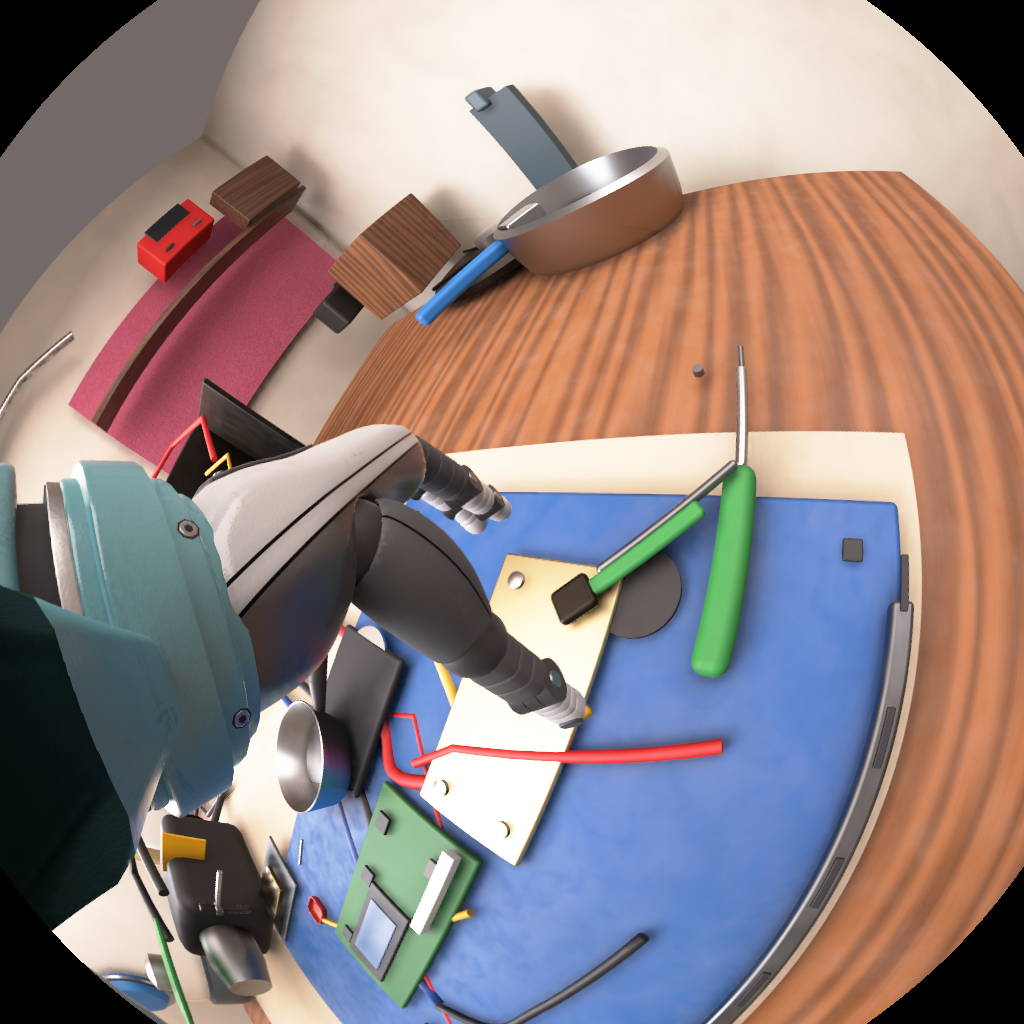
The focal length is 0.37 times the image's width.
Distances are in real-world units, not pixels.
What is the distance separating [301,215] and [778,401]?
259.6 centimetres

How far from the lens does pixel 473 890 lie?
0.198 m

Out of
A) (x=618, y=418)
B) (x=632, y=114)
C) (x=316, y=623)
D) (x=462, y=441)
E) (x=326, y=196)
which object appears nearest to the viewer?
(x=316, y=623)

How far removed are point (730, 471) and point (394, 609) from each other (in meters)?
0.234

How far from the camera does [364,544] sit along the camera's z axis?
0.079 metres

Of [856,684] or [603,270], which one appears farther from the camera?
[603,270]

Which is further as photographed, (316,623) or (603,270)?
(603,270)

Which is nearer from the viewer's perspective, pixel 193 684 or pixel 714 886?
pixel 193 684

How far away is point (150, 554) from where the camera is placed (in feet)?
0.104

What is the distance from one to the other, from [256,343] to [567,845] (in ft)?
6.994

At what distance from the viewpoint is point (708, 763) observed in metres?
0.173

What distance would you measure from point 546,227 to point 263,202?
5.278ft

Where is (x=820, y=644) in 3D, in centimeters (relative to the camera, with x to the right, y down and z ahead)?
(18.9, 8.1, 16.5)

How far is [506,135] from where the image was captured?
815 mm

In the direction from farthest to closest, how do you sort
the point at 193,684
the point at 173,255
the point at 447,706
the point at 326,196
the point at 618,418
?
the point at 326,196 → the point at 173,255 → the point at 618,418 → the point at 447,706 → the point at 193,684

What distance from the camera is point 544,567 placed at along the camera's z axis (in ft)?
1.023

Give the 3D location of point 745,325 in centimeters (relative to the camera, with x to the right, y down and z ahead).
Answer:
(26.3, -21.0, 33.0)

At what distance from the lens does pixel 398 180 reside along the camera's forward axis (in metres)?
1.273

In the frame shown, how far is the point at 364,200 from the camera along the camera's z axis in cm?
140.7

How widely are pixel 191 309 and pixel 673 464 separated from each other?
2.111 m

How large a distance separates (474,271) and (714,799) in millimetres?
856

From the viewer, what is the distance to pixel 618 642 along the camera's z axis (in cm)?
25.2

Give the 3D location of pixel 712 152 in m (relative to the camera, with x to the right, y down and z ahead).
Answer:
(0.740, -1.327, 0.780)
